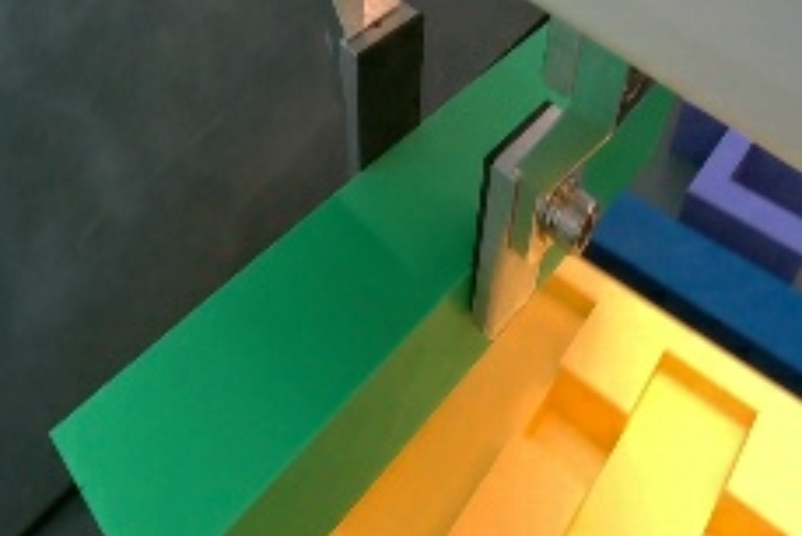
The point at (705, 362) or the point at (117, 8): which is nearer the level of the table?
point at (705, 362)
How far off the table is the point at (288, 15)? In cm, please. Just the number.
2.6
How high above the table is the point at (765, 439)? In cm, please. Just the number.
0.0
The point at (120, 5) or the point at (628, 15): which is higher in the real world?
point at (628, 15)
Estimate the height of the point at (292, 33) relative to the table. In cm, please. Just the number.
2.0
